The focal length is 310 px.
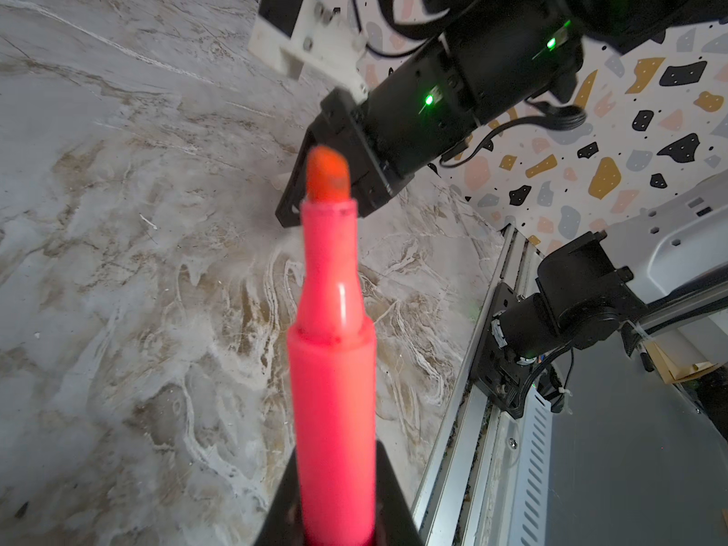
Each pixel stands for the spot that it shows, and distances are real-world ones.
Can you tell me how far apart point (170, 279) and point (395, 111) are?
20.3 cm

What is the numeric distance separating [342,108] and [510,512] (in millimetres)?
341

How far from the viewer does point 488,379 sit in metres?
0.35

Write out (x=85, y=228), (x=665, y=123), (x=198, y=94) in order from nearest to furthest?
(x=85, y=228) → (x=198, y=94) → (x=665, y=123)

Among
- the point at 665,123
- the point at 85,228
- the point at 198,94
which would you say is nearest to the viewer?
the point at 85,228

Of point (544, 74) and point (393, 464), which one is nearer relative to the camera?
point (544, 74)

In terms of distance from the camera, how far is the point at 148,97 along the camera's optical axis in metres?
0.33

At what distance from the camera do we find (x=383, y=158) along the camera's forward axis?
204mm

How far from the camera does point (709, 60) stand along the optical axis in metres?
0.46

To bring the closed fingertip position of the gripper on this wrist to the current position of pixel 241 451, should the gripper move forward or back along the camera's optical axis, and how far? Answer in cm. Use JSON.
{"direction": "forward", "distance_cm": 10.7}

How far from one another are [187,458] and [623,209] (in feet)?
2.36

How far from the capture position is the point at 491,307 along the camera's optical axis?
1.459 feet

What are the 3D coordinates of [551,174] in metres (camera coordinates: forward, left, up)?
(0.597, -0.343, 0.167)

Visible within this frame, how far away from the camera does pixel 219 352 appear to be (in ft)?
0.74

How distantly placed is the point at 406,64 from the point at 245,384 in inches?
8.94

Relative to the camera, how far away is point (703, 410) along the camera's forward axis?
2.054ft

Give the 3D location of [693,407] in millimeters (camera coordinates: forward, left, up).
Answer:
(619, -629, -241)

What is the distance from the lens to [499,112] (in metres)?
0.19

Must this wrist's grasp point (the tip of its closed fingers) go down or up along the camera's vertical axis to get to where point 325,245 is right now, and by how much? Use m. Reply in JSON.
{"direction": "up", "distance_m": 0.059}

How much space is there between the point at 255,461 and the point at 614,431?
0.49 meters

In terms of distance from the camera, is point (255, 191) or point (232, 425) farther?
point (255, 191)

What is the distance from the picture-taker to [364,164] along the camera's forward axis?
0.607ft

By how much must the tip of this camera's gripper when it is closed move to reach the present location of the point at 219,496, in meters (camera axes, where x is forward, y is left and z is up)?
(0.088, 0.083, -0.074)

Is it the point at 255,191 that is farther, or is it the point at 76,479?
the point at 255,191

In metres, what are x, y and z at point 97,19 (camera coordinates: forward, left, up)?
(0.360, 0.319, 0.283)

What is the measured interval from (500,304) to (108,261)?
453mm

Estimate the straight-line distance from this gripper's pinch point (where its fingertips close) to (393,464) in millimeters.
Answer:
186
